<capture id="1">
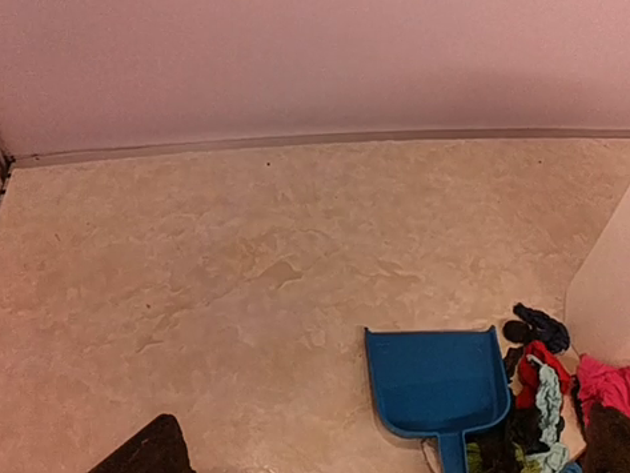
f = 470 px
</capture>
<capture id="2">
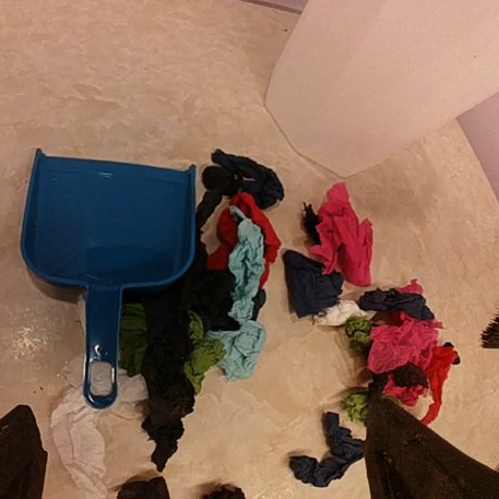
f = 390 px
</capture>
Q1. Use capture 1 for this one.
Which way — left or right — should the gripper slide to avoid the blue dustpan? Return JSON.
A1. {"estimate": "left"}

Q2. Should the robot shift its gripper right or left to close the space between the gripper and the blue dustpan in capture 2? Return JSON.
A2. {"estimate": "left"}

